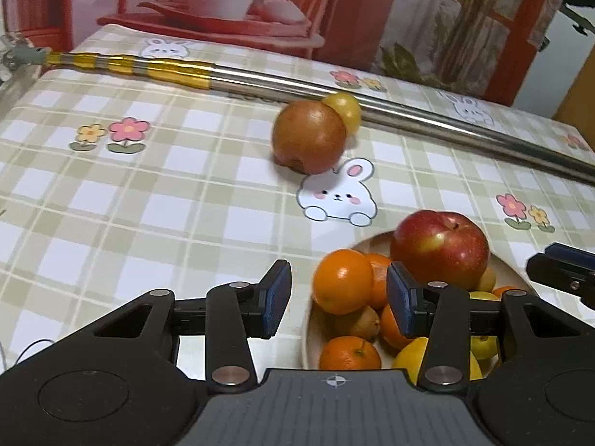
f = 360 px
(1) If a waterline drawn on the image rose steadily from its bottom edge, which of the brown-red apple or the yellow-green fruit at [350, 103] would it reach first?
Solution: the brown-red apple
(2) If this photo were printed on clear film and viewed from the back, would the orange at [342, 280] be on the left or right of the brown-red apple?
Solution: right
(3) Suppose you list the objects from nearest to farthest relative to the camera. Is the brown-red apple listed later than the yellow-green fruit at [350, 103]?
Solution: no
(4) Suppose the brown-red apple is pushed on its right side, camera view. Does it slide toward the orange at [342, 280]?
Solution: yes
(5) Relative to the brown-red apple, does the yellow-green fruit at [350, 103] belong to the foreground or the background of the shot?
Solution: the background
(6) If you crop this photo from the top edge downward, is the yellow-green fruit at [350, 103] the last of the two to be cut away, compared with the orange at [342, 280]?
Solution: no
